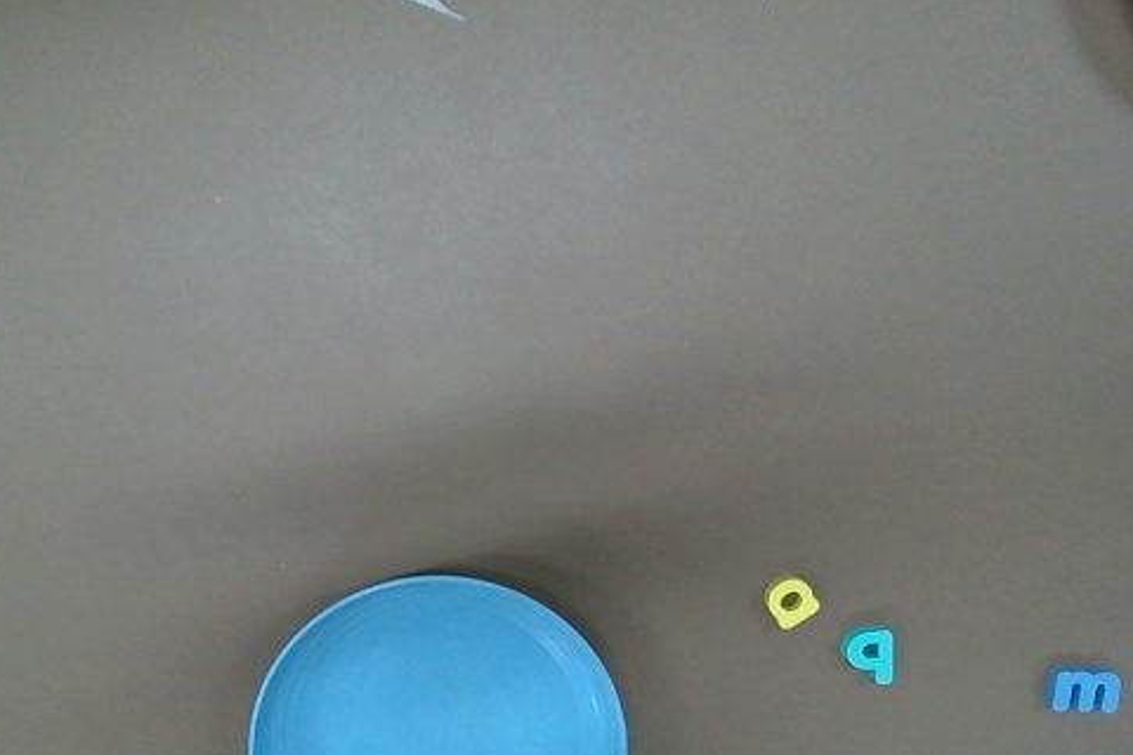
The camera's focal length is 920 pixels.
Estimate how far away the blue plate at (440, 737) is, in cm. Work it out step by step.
True size ≈ 19.6 cm
Edge pixels: (251, 750), (626, 750)
Size in the image = 626 - 251 = 375 px
Depth = focal length × true size / size in the image = 920 × 19.6 / 375 = 48.1 cm
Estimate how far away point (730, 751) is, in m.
0.506
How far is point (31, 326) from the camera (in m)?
0.461
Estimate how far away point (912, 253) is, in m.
0.461
